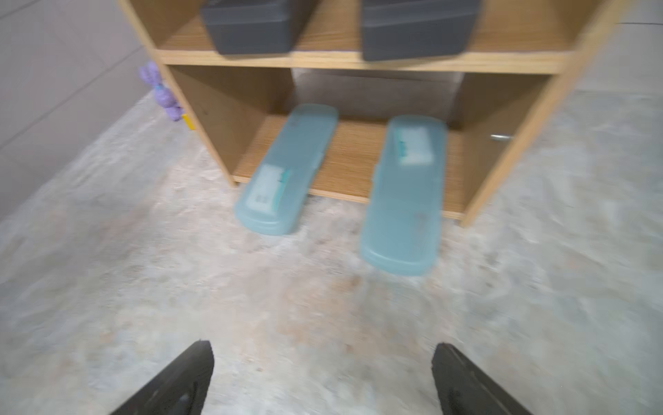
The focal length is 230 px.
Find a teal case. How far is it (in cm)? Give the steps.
Position in the image: (399, 244)
Edges: (372, 187), (442, 201)
Apparent size = √((442 − 372)² + (201 − 187)²) = 71 px
Real size ≈ 7.7 cm
Distance = focal length × real size / apparent size = 230 × 7.7 / 71 = 24.9 cm
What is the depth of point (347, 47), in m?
0.171
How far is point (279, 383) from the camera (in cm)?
22.1
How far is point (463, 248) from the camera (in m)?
0.264
